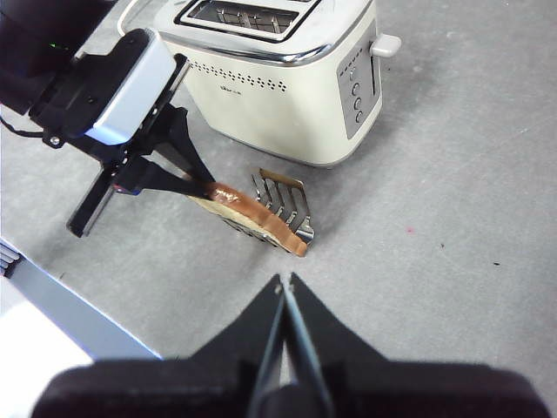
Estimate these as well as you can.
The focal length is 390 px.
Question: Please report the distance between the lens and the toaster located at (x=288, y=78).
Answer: 38.3 cm

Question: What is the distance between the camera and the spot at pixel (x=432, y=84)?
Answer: 54.3 cm

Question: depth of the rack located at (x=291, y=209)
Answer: 48.8 cm

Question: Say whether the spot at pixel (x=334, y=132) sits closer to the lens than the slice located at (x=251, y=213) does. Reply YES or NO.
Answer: NO

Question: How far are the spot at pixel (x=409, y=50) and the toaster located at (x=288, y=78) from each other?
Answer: 29.7 cm

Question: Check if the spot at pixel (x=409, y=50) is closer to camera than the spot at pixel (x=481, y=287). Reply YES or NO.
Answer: NO

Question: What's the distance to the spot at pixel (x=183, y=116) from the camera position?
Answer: 30.5 cm

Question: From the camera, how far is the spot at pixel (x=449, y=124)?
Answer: 50.0 cm

